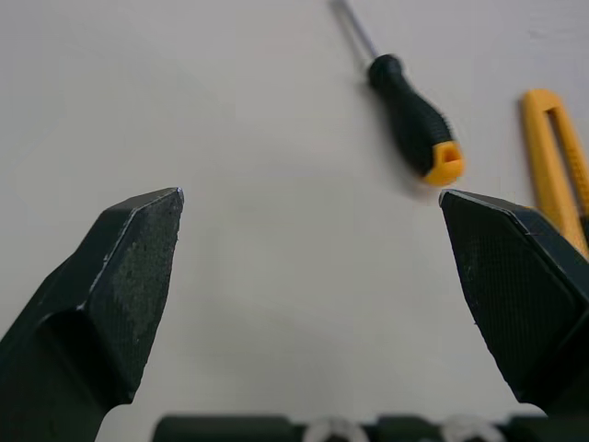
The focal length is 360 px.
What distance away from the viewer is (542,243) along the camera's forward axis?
6.3cm

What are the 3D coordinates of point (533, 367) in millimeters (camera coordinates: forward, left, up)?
(63, -42, -26)

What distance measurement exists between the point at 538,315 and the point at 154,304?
7.4 centimetres

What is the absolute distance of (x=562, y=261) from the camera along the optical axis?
0.060 metres

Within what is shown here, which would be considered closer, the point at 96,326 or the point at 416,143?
the point at 96,326

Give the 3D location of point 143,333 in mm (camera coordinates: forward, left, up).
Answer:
(72, 30, -23)

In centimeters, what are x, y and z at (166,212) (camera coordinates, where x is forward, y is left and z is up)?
(8.7, 3.1, 0.1)

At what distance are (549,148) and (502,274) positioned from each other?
0.613ft

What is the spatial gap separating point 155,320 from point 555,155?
234 mm

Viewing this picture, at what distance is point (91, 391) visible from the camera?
62 millimetres

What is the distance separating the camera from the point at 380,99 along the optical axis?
21.6cm

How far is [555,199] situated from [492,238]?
0.517 ft

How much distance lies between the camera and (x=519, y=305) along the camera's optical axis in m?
0.066

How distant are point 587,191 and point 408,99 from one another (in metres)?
0.112

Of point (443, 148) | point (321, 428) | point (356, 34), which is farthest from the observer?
point (356, 34)

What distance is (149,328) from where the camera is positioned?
7.5 centimetres

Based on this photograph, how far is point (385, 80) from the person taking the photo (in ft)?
0.711

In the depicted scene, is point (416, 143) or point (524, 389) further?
point (416, 143)

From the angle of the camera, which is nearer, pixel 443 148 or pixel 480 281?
pixel 480 281

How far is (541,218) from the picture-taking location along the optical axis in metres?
0.070

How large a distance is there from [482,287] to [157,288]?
7.1cm

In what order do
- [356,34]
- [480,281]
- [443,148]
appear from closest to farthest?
[480,281] < [443,148] < [356,34]

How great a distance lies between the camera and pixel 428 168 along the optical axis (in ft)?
0.611
